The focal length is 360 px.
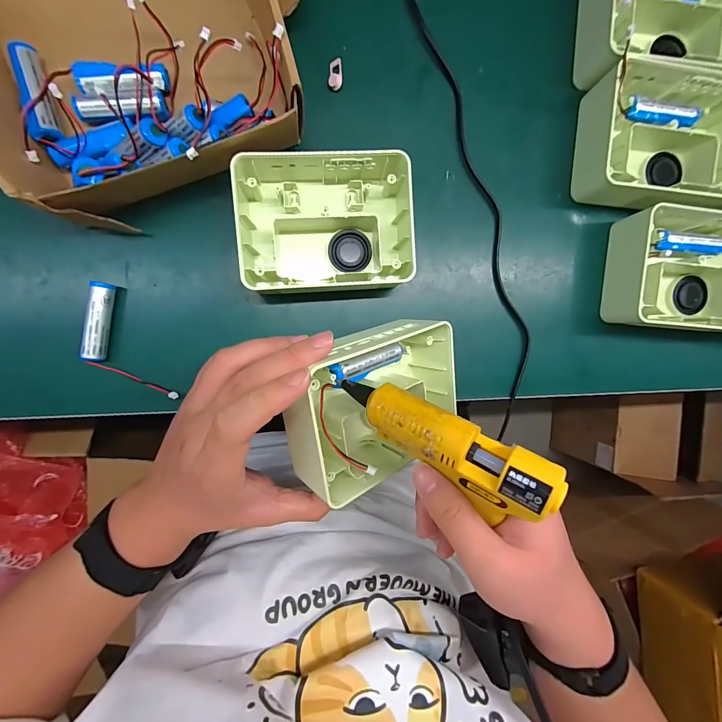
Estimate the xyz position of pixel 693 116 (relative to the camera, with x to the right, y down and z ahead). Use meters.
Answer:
(0.307, -0.226, 0.334)

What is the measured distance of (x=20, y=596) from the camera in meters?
0.26

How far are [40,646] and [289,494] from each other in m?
0.20

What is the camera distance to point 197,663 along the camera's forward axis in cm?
26.9

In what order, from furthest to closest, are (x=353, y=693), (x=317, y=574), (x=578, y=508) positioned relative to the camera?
(x=578, y=508)
(x=317, y=574)
(x=353, y=693)

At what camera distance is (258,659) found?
26.5 centimetres

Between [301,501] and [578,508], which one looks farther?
[578,508]

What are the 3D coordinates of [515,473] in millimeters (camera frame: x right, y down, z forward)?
(79, 58, 185)

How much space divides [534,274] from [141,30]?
0.39 meters

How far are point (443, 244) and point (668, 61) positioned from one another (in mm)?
238

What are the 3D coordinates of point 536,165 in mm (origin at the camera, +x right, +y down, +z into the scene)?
(169, -188, 349)

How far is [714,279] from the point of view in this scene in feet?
1.19

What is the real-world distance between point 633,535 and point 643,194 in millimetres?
934

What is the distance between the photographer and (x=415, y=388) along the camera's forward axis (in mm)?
299

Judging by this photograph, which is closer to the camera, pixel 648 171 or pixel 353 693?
pixel 353 693

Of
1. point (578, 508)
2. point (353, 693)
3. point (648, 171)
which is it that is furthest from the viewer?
point (578, 508)

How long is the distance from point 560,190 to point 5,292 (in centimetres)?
51.1

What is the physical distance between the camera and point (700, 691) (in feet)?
2.12

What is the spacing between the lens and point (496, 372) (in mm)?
367

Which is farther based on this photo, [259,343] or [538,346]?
[538,346]

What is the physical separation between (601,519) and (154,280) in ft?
3.84

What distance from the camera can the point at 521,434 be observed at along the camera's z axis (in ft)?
3.41

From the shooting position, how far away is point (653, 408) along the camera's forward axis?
88.6cm
